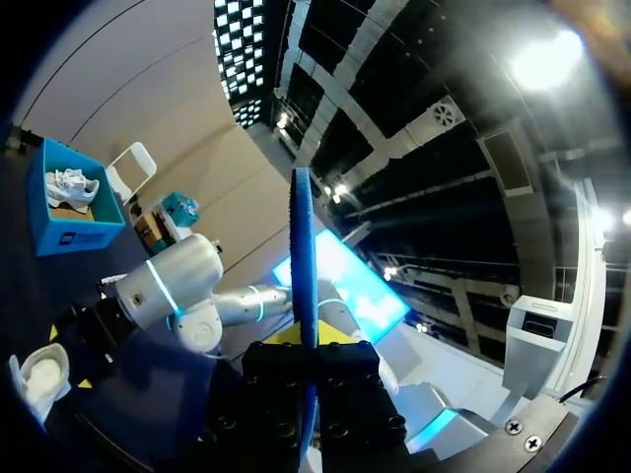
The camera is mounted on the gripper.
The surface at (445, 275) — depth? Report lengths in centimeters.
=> 521.1
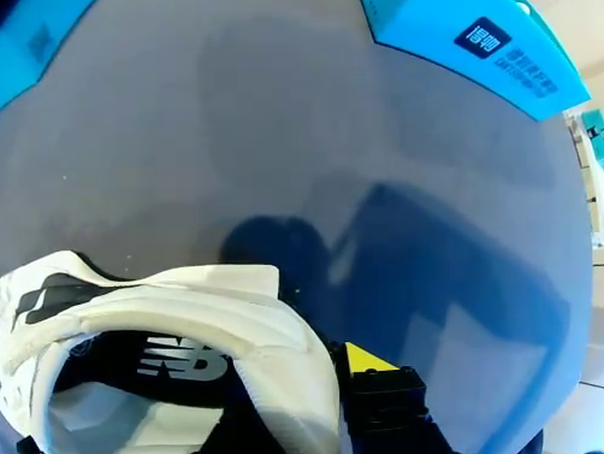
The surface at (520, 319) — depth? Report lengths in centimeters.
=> 20.9
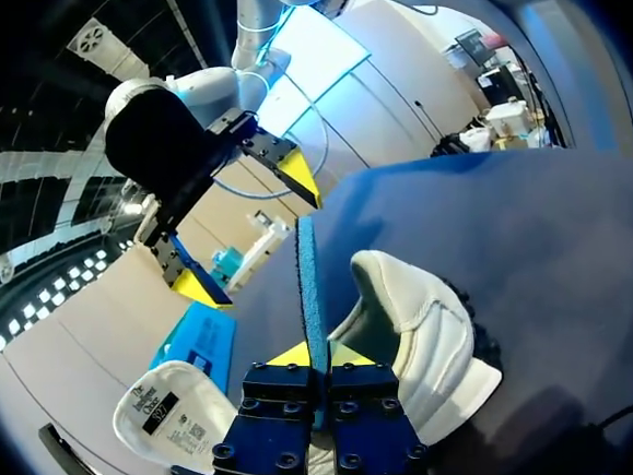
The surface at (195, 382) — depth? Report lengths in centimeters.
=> 11.1
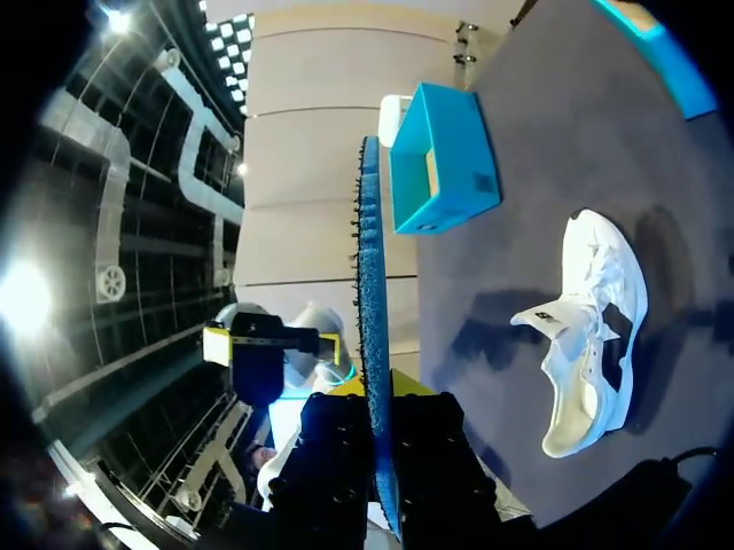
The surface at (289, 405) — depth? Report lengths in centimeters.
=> 182.5
